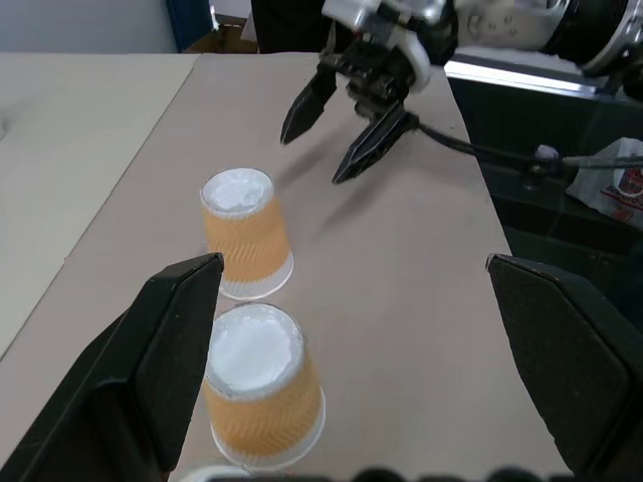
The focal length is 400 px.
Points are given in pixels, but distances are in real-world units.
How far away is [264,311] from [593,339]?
0.17m

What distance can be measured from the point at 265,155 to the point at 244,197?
189mm

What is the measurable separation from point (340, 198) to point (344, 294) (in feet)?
0.39

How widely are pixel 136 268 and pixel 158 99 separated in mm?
325

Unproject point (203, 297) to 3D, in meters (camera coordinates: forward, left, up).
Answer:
(0.088, 0.026, -0.012)

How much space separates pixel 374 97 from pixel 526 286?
0.28 m

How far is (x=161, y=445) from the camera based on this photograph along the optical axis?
0.07 m

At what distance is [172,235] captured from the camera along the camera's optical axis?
14.55 inches

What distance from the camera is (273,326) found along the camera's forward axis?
0.21m

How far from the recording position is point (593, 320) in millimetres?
67

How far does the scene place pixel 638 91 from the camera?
328 millimetres

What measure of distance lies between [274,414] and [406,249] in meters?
0.20

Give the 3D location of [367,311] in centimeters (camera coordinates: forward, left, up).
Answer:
(30.5, -3.6, -5.3)

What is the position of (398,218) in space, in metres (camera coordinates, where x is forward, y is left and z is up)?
(0.376, -0.073, 0.023)

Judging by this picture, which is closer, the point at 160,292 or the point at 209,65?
the point at 160,292

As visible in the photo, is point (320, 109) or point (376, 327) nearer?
point (376, 327)

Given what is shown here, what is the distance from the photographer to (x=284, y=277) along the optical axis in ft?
1.07

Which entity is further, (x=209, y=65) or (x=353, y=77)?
(x=209, y=65)

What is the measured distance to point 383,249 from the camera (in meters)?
0.35

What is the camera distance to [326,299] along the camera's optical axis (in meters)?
0.31

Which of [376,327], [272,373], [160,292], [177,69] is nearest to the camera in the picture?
[160,292]

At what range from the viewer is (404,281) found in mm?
324

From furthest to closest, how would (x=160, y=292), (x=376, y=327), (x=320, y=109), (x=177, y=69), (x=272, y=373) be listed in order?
(x=177, y=69), (x=320, y=109), (x=376, y=327), (x=272, y=373), (x=160, y=292)
